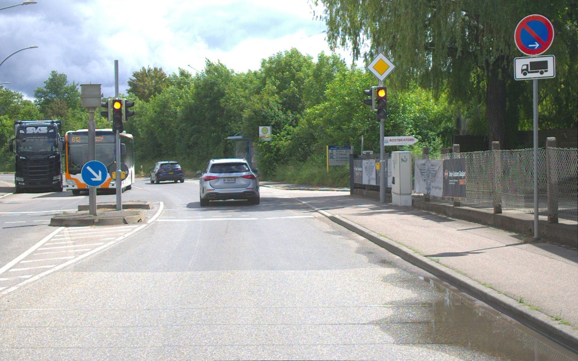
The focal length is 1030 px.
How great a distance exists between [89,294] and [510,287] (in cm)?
457

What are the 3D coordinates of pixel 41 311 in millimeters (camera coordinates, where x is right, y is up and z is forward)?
(-2400, -1309, 10074)

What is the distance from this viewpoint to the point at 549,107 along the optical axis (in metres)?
43.1

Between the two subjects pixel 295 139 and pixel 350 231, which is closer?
pixel 350 231

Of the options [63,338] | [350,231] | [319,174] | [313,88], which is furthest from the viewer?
[313,88]

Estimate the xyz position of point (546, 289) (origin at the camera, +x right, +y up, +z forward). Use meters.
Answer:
(2.67, -1.15, 10.62)

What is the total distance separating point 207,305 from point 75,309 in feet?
4.36

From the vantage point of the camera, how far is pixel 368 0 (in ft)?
108

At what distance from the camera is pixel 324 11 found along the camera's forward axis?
116ft

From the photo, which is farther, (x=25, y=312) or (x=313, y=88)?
(x=313, y=88)

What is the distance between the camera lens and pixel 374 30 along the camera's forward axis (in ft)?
109

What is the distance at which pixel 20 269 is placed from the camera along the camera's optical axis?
13.9 m

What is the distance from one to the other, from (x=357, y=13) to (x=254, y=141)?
39977 mm

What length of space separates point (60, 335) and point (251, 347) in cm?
167

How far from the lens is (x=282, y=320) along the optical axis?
9.49 meters

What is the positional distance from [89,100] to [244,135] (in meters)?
47.5

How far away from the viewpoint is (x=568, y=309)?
30.6 ft

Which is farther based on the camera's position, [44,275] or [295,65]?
[295,65]

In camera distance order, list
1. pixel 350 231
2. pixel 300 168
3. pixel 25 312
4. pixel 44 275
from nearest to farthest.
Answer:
pixel 25 312 < pixel 44 275 < pixel 350 231 < pixel 300 168

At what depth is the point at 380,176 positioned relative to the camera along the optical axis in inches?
1261

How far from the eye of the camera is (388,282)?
1234 cm

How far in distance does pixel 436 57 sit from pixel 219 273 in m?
25.4

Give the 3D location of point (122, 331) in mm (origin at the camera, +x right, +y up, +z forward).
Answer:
(-1425, -1330, 8951)
